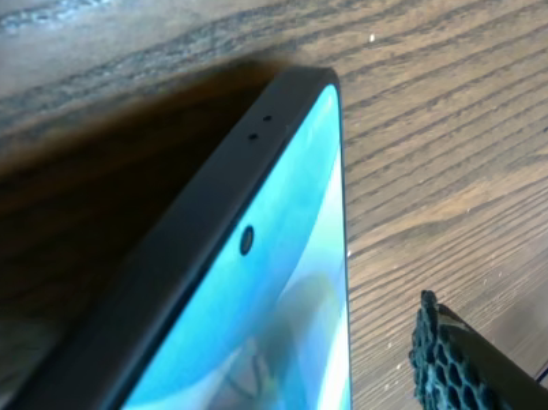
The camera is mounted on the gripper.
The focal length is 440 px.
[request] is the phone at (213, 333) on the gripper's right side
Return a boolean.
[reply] false
